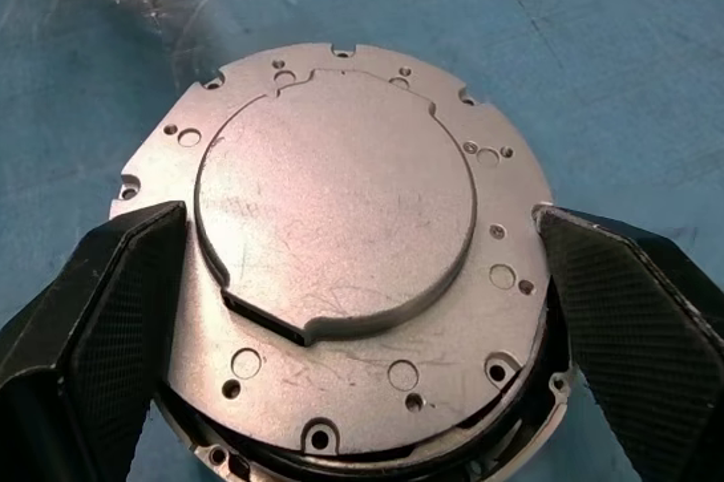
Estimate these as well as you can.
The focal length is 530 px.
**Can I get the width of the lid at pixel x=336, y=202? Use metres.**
It measures about 0.064 metres.

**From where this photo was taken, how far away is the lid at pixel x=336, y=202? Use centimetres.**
Roughly 9.4 centimetres from the viewpoint.

